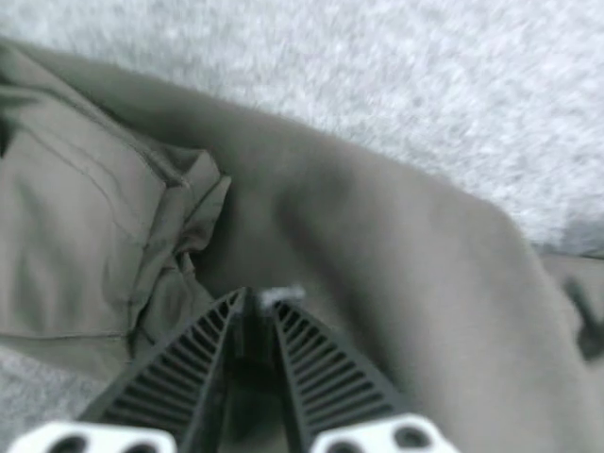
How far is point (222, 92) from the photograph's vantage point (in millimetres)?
175

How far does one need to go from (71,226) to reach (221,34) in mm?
102

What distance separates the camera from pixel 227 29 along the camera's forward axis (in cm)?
18.3

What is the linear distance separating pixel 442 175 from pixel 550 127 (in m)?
0.048

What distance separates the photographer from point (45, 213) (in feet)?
0.440

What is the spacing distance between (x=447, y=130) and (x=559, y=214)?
0.168 ft

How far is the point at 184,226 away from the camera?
14.1cm

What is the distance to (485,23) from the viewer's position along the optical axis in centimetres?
18.3

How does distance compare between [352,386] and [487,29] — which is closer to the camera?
[352,386]

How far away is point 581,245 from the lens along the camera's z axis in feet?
0.514

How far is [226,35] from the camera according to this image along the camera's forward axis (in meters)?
0.183

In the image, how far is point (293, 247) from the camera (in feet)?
0.454

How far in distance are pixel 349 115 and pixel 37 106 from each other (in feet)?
0.368

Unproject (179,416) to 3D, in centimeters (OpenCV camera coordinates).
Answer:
(-2.2, 3.7, 8.1)

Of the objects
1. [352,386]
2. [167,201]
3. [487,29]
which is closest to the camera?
[352,386]

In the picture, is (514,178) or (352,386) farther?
(514,178)

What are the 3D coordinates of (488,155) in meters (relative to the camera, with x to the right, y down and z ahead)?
(0.074, -0.026, 0.166)

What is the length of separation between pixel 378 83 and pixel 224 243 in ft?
0.301

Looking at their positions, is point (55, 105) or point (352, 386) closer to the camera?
point (352, 386)

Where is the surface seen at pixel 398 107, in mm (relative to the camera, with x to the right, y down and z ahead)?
(41, -46, 172)

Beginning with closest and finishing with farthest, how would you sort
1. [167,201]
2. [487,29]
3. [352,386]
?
[352,386] → [167,201] → [487,29]

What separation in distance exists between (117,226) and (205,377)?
65 millimetres

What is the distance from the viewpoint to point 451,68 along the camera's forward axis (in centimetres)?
17.7
